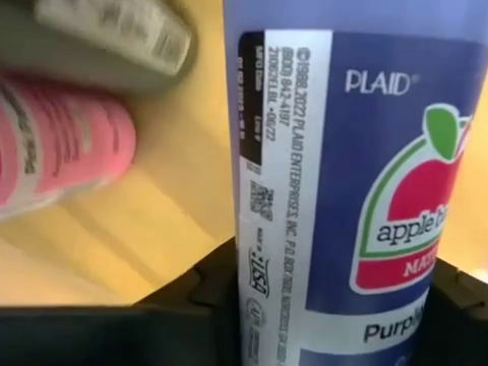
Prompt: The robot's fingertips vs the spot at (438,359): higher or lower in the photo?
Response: higher

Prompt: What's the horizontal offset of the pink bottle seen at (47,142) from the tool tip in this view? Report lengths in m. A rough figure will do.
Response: 0.10 meters to the left

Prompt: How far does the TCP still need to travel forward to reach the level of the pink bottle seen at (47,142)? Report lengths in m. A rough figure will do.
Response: 0.02 meters

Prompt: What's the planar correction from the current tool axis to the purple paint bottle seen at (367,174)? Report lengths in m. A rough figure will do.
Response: 0.00 meters to the right / 0.04 meters up

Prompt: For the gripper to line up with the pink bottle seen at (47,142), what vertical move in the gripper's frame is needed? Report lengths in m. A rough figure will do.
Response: 0.03 meters up

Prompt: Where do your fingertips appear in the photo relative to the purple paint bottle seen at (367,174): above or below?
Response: below

